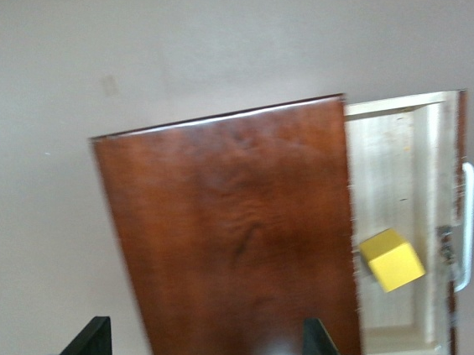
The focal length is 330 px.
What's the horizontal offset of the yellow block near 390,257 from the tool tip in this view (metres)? It's 0.201 meters right.
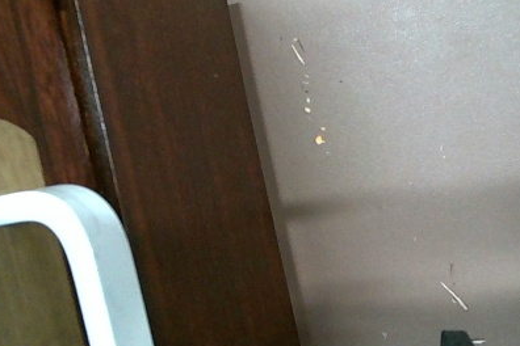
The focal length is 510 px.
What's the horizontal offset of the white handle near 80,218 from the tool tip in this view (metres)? It's 0.047 meters left.
